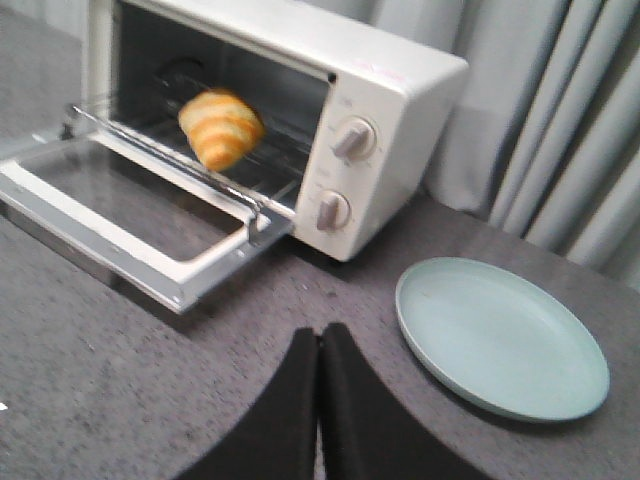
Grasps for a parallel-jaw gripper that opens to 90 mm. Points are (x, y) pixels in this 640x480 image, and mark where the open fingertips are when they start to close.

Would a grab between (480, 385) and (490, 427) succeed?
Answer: Yes

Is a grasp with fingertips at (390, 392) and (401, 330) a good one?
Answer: No

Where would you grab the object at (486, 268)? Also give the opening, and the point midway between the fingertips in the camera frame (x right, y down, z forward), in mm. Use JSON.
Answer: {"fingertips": [[513, 388], [516, 437]], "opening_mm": 51, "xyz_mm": [156, 148, 402]}

